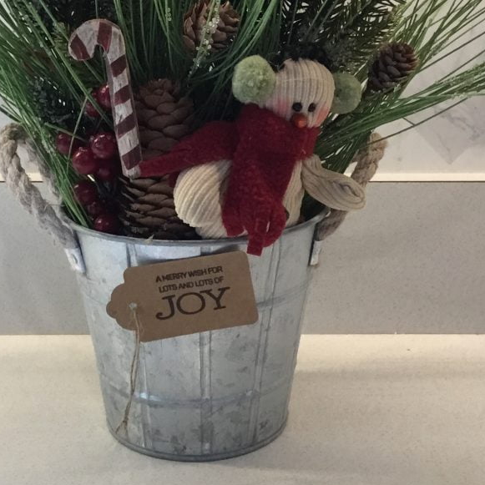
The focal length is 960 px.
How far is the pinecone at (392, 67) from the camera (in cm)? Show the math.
Endpoints: (369, 67), (416, 67)
Real size ~ 2.8 cm
Apparent size = 416 - 369 = 47 px
Depth = focal length * real size / apparent size = 960 * 2.8 / 47 = 57.2 cm
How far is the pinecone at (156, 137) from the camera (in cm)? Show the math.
Endpoints: (161, 78), (158, 239)
Real size ~ 9.5 cm
Apparent size = sqrt((161 - 158)**2 + (239 - 78)**2) = 161 px
Depth = focal length * real size / apparent size = 960 * 9.5 / 161 = 56.6 cm
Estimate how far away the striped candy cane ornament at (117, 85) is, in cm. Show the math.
Endpoints: (75, 29), (140, 175)
Real size ~ 8.6 cm
Apparent size = sqrt((140 - 75)**2 + (175 - 29)**2) = 160 px
Depth = focal length * real size / apparent size = 960 * 8.6 / 160 = 51.6 cm
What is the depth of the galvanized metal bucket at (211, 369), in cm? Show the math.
Endpoints: (79, 280), (311, 280)
Real size ~ 15.4 cm
Apparent size = 311 - 79 = 232 px
Depth = focal length * real size / apparent size = 960 * 15.4 / 232 = 63.7 cm
